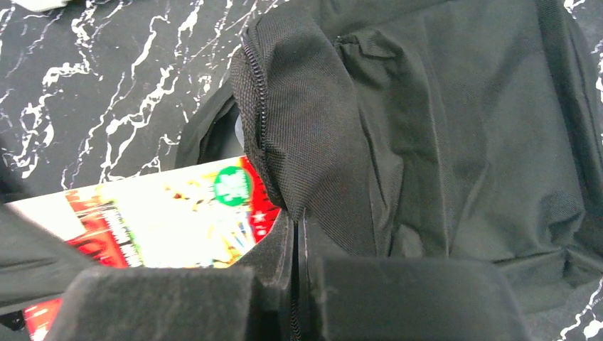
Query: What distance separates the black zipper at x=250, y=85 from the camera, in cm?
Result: 12.2 centimetres.
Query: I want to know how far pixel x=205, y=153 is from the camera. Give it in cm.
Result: 35.9 centimetres.
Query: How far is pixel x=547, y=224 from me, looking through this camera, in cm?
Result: 29.7 centimetres.
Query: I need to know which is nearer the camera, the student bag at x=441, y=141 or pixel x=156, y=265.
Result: Pixel x=156, y=265.
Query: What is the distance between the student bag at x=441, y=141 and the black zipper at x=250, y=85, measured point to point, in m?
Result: 0.243 metres.
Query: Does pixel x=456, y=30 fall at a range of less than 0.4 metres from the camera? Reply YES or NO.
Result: YES.
